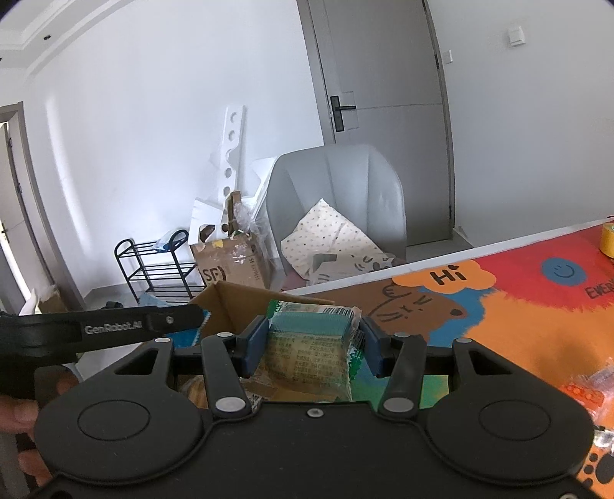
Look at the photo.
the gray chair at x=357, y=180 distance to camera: 98 cm
